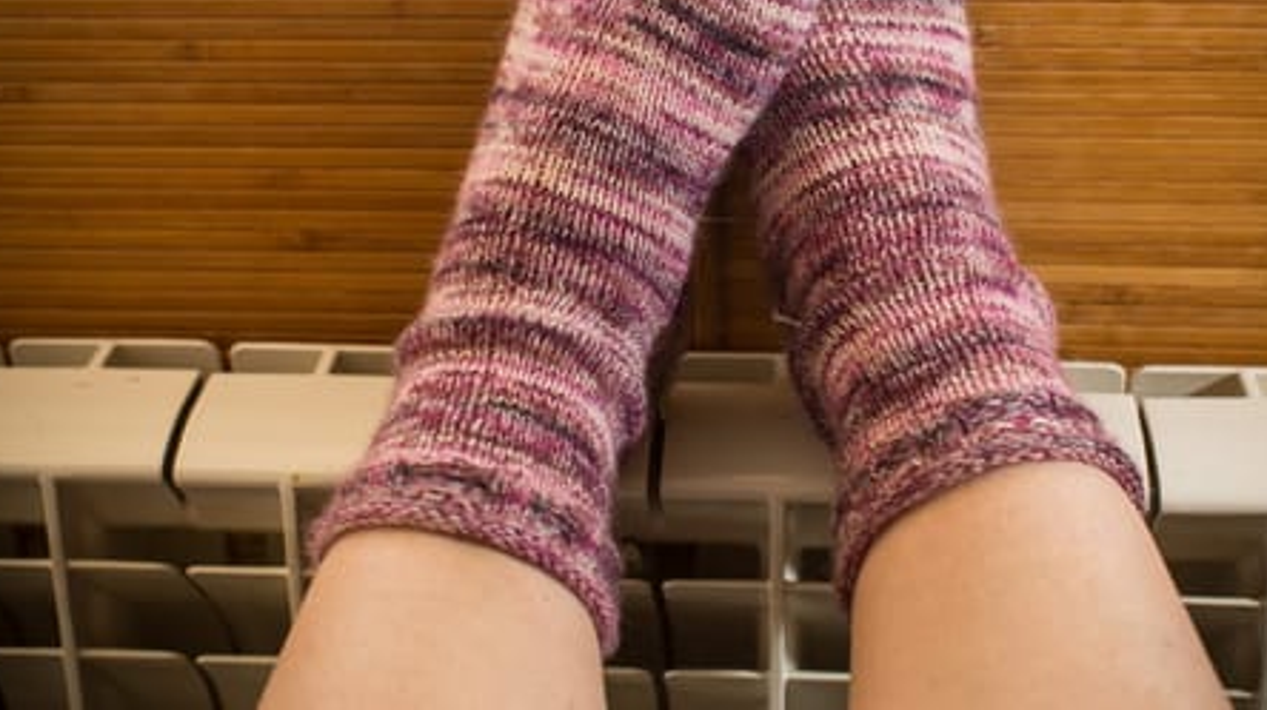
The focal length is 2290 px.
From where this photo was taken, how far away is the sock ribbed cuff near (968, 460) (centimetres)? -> approx. 69.4 cm
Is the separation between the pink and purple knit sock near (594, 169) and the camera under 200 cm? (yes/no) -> yes
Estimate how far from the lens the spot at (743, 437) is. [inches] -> approx. 29.2 in
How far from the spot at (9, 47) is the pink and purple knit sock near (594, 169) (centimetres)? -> approx. 20.0 cm
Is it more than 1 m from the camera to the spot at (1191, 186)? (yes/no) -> no
